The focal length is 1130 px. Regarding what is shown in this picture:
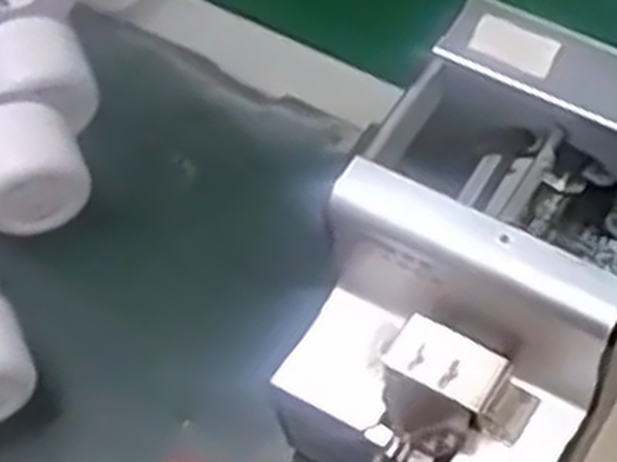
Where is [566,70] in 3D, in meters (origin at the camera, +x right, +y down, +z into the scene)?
(0.105, -0.065, 0.454)

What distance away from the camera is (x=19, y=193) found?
585mm

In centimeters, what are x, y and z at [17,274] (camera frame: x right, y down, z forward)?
(-14.5, 2.3, 58.6)

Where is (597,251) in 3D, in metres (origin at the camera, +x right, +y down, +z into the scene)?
(0.131, 0.009, 0.500)

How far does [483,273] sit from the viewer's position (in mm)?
419

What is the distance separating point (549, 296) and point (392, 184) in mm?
73

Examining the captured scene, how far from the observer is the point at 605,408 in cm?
51.7

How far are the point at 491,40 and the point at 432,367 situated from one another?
0.456ft

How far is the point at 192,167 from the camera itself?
2.038ft

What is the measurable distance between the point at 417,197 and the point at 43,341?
23.8 centimetres

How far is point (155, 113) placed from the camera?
2.072ft

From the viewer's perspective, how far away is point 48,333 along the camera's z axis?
1.887 feet

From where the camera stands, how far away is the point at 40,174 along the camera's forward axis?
0.59m

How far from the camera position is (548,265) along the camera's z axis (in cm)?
40.9

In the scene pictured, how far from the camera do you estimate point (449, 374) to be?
1.426 ft
